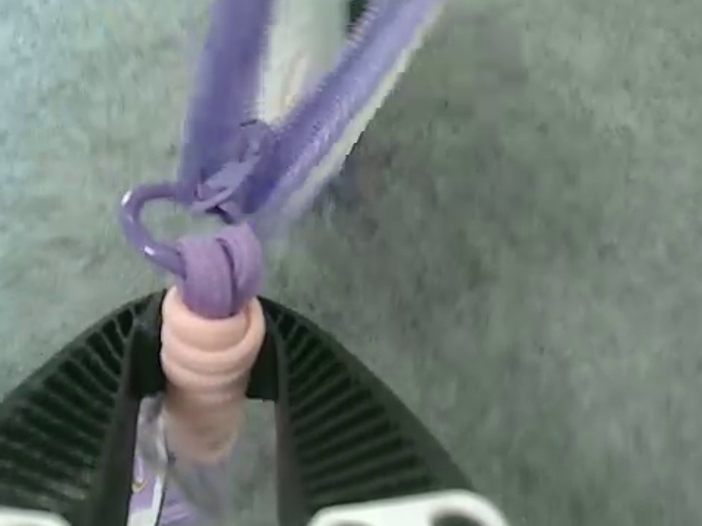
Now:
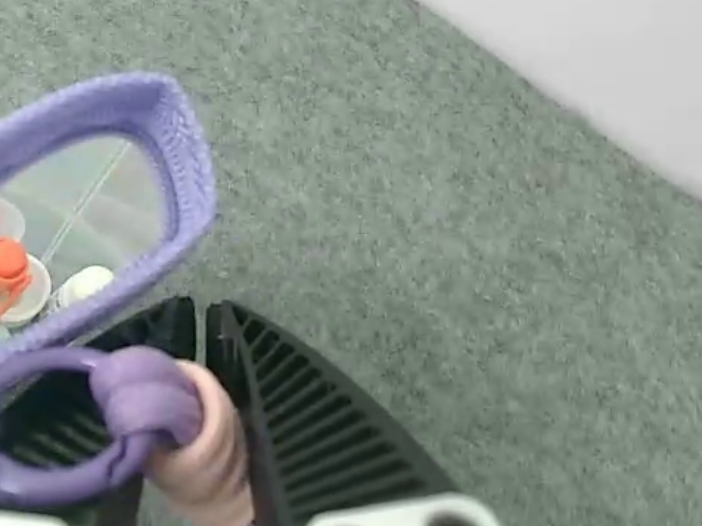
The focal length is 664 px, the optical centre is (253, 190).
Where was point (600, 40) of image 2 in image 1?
out of view
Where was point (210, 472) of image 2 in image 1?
moved
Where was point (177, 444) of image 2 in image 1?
moved
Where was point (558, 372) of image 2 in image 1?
out of view
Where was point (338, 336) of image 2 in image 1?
[673, 252]
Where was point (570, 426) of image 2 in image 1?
out of view
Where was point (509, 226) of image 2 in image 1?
out of view
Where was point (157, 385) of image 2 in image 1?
moved
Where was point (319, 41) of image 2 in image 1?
out of view
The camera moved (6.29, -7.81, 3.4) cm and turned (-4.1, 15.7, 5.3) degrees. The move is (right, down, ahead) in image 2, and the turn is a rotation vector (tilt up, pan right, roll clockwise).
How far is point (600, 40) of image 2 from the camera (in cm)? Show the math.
Match in image 1: out of view, so can't triangulate
Estimated depth ≈ 36.2 cm
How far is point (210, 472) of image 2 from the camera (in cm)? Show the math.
Match in image 1: it moved, so can't triangulate
Estimated depth ≈ 9.3 cm
